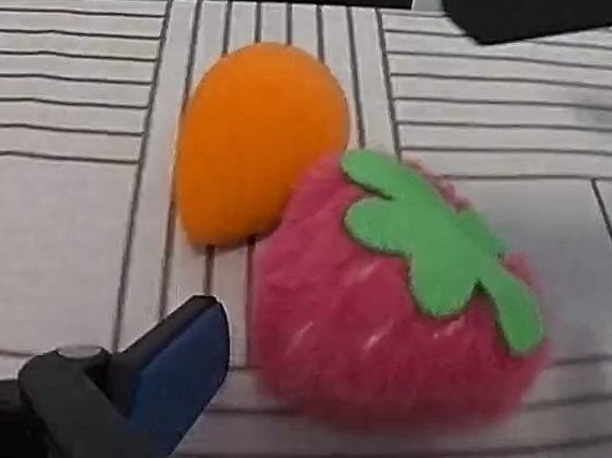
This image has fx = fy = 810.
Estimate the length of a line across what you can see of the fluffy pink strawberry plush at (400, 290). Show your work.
Physical size ~ 5.6 cm
Edge pixels: (249, 290), (535, 290)
Size in pixels = 535 - 249 = 286 px
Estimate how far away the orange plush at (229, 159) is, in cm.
19.1
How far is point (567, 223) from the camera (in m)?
0.214
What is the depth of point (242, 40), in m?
0.248
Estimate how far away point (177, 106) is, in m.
0.221
